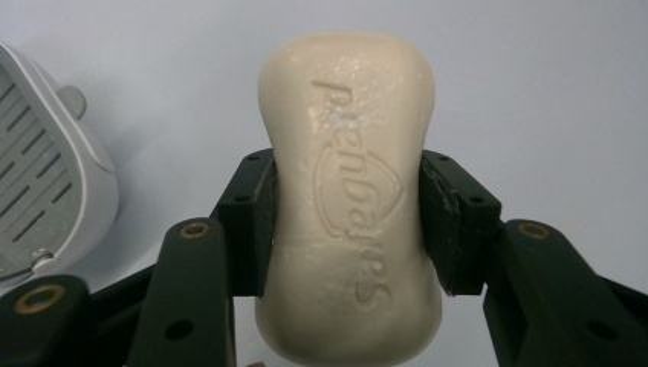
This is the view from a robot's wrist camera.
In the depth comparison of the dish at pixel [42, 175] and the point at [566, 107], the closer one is the dish at pixel [42, 175].
